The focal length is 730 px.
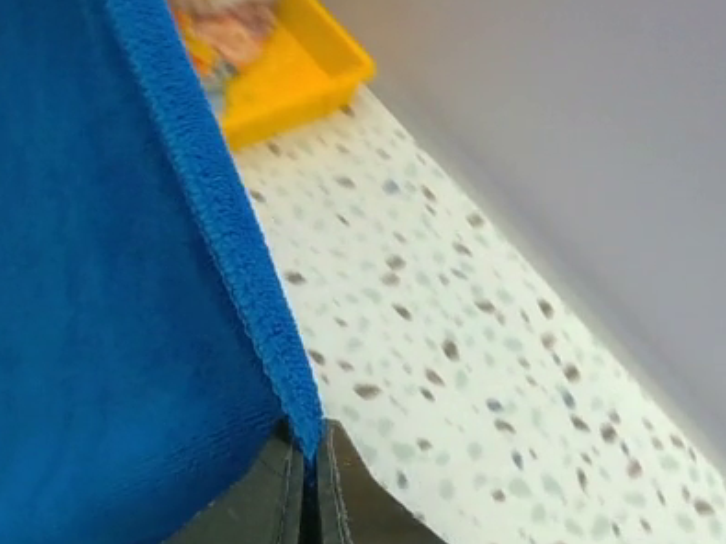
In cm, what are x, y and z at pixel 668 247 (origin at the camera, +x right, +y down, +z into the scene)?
(29.3, -2.3, 71.9)

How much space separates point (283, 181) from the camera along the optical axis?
81.3cm

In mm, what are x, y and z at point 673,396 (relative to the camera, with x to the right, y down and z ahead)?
(325, 131, 766)

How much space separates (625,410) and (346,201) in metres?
0.369

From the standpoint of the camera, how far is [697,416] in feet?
2.478

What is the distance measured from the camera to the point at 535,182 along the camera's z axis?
821mm

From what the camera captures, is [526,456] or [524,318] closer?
[526,456]

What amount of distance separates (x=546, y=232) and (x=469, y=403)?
0.774ft

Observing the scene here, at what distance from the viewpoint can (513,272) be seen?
81.2cm

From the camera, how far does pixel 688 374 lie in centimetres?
75.6

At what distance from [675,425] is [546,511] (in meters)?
0.185

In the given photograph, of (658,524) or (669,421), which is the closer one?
(658,524)

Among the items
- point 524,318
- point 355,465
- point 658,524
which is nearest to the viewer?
point 355,465

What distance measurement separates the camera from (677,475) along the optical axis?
2.348ft

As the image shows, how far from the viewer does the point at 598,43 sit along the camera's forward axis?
697 mm

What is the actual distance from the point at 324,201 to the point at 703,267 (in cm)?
38.5

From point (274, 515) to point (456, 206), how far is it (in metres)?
0.775

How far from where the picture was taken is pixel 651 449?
2.380 feet

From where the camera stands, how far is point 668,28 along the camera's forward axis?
2.095 ft

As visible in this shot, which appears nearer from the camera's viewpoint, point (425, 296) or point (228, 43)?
point (425, 296)

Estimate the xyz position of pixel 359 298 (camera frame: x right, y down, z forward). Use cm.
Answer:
(-0.4, 2.8, 74.8)

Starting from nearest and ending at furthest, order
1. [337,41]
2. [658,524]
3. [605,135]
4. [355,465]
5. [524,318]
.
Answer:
[355,465] < [658,524] < [605,135] < [524,318] < [337,41]

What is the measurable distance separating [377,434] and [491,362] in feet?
0.490
